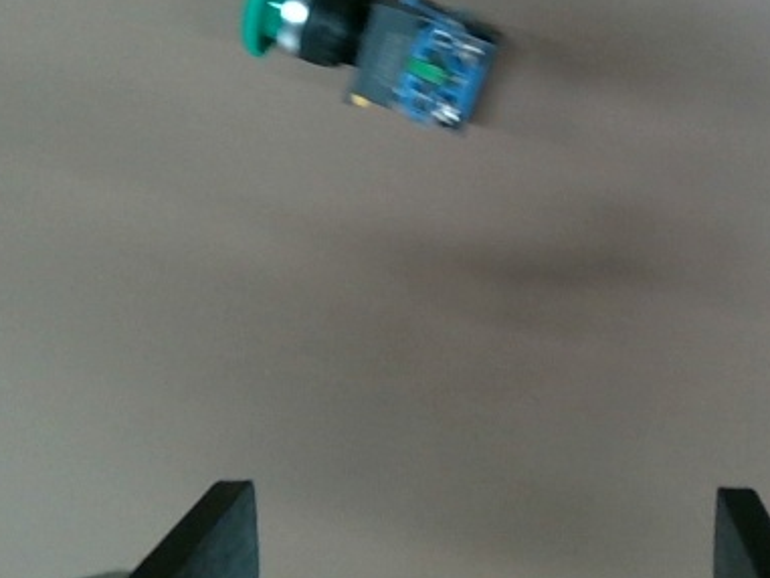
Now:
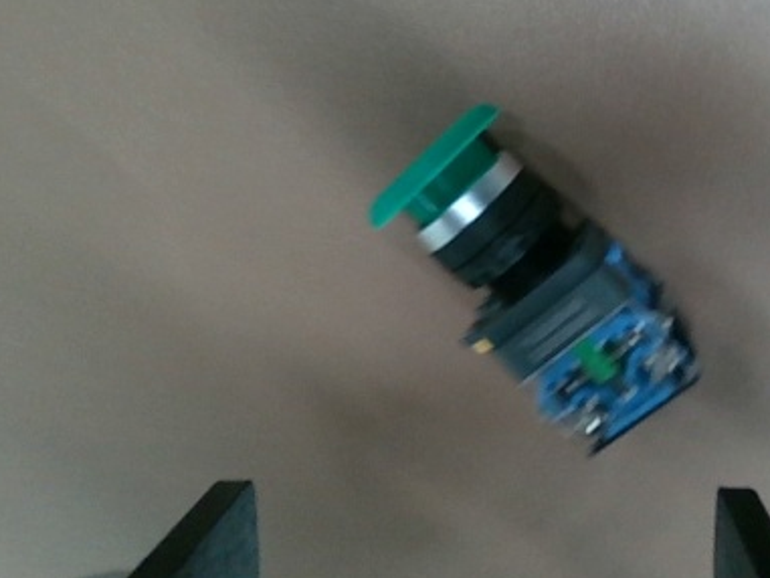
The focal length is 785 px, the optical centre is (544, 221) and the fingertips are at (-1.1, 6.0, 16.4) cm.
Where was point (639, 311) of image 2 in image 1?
[435, 22]
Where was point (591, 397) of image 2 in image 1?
[439, 95]
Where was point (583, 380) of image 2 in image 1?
[427, 86]
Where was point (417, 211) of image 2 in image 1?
[269, 31]
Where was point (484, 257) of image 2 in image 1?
[324, 38]
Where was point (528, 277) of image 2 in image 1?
[358, 38]
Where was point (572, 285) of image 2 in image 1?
[386, 26]
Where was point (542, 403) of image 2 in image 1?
[412, 115]
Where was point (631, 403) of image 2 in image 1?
[467, 87]
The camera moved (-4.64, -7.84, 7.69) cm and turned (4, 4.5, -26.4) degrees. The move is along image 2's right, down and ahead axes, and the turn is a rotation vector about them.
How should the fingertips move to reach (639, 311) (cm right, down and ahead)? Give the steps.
Match in image 1: (435, 22)
Lens distortion: small
Corrected for the turn = (435, 22) rotated by (-4, -4.5, 26.4) degrees = (463, 35)
Disparity in y = 35 − 311 = -276 px
Pixels from centre = 35 − 221 = -186 px
Depth = (focal length × move down − pixels from centre × move ahead) / disparity = (785 × (-7.84) − (-186) × 7.69) / (-276) = (-6154.4 − (-1430.34)) / (-276) = -4724.06 / (-276) = 17.1 cm
Right of the camera = (x − centre x) × depth / focal length = (639 − 544) × 17.1 / 785 = 2.1 cm
Down from the camera = (y − centre y) × depth / focal length = (311 − 221) × 17.1 / 785 = 2.0 cm
Offset = (right, down, depth) − fingertips = (2.1, 2.0, 17.1) − (-1.1, 6.0, 16.4) = (3.2, -4.0, 0.7) cm
Between the fingers? no
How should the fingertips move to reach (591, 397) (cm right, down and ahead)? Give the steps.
Match in image 1: (439, 95)
Lens distortion: small
Corrected for the turn = (439, 95) rotated by (-4, -4.5, 26.4) degrees = (434, 100)
Disparity in y = 100 − 397 = -297 px
Pixels from centre = 100 − 221 = -121 px
Depth = (focal length × move down − pixels from centre × move ahead) / disparity = (785 × (-7.84) − (-121) × 7.69) / (-297) = (-6154.4 − (-930.49)) / (-297) = -5223.91 / (-297) = 17.6 cm
Right of the camera = (x − centre x) × depth / focal length = (591 − 544) × 17.6 / 785 = 1.1 cm
Down from the camera = (y − centre y) × depth / focal length = (397 − 221) × 17.6 / 785 = 3.9 cm
Offset = (right, down, depth) − fingertips = (1.1, 3.9, 17.6) − (-1.1, 6.0, 16.4) = (2.2, -2.1, 1.2) cm
Between the fingers? no
